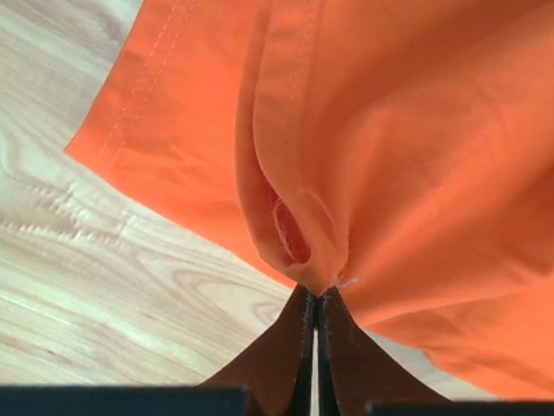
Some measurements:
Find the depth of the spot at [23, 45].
21.3 centimeters
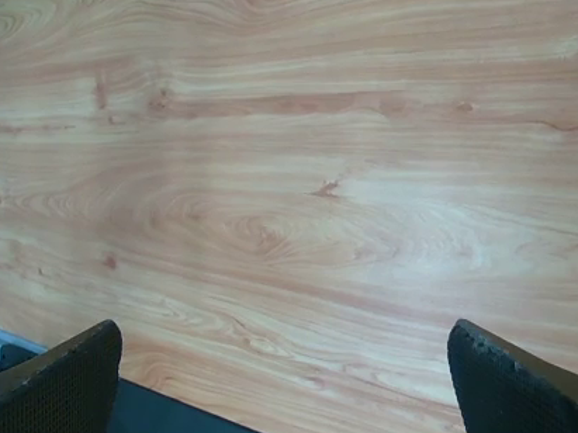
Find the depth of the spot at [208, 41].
46.9 centimeters
